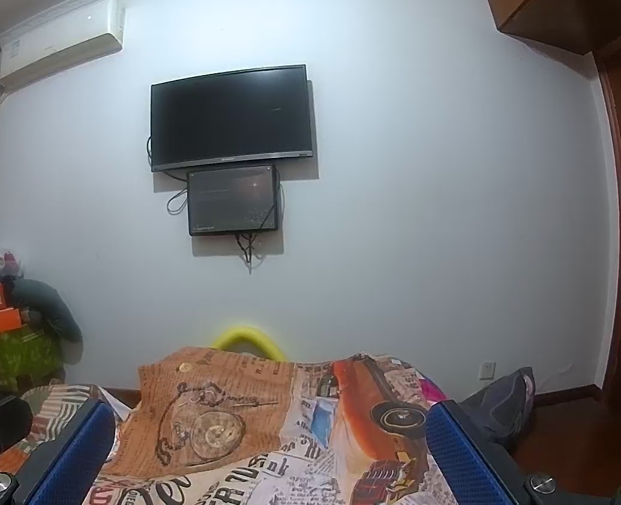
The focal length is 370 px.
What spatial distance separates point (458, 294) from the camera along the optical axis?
166.1 cm

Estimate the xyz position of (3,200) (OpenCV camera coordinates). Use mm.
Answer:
(-1772, -380, 1617)

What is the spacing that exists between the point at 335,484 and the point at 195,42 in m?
1.899

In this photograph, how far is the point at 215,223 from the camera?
5.144 feet

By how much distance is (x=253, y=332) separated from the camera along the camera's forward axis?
1.659 metres

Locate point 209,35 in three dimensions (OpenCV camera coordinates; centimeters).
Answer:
(-46.7, -111.6, 159.6)

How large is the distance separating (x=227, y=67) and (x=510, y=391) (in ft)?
6.501

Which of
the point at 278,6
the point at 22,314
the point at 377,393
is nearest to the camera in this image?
the point at 377,393

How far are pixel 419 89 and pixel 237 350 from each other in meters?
1.513

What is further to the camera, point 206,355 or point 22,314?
point 22,314

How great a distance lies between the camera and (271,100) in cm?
154.5

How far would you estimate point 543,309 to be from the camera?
5.460ft

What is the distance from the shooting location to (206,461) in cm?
66.4

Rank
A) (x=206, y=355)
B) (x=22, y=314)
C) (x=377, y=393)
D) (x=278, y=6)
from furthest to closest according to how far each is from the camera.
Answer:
(x=278, y=6)
(x=22, y=314)
(x=206, y=355)
(x=377, y=393)

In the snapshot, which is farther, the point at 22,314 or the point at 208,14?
the point at 208,14

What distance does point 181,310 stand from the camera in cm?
166.2

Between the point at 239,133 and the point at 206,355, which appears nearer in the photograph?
the point at 206,355

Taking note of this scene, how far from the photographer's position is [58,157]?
63.69 inches

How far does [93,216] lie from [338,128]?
126.2 cm

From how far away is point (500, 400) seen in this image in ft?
4.577

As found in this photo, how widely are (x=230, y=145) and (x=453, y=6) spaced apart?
1435 mm

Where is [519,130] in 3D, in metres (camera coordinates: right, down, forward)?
(1.074, -0.650, 1.613)

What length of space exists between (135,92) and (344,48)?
104.9 centimetres
